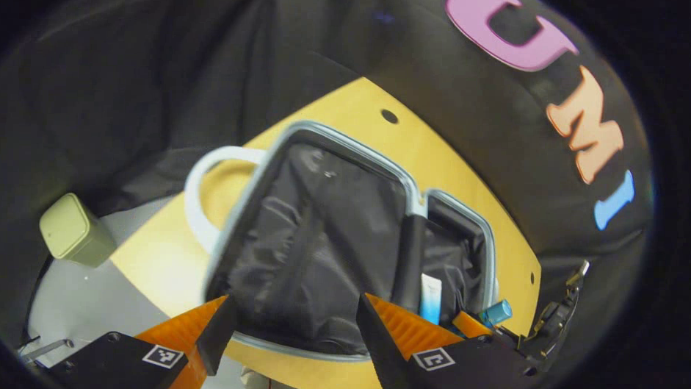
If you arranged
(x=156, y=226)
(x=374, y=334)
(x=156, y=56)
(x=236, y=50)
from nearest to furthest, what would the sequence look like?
1. (x=374, y=334)
2. (x=156, y=226)
3. (x=156, y=56)
4. (x=236, y=50)

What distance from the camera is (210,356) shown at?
69 millimetres

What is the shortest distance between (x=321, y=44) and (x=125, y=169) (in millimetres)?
813

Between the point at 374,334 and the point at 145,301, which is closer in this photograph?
the point at 374,334

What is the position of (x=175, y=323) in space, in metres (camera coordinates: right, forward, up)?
(-0.076, 0.072, -0.069)

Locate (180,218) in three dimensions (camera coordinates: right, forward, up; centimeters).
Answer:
(-19.5, 22.8, -3.0)

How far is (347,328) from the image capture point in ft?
0.776

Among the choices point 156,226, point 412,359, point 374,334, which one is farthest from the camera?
point 156,226

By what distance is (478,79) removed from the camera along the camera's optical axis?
473 mm

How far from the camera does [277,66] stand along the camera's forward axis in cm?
69.9

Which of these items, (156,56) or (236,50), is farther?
(236,50)

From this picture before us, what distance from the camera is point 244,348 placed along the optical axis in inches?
7.92

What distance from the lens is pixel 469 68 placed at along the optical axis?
0.462 metres

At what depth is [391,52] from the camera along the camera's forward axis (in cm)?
53.6

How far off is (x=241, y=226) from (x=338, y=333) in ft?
0.588

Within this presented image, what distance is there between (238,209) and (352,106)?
1.395 feet

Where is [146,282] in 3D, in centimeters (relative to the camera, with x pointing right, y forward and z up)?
(-21.6, 17.4, -11.0)

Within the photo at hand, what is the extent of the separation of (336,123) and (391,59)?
0.321m

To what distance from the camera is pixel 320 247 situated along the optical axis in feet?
0.891

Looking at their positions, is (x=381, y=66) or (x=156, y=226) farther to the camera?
(x=381, y=66)

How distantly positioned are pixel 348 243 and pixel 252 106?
31.80 inches

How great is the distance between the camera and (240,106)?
0.810 metres

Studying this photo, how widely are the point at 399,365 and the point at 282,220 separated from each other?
0.222 meters
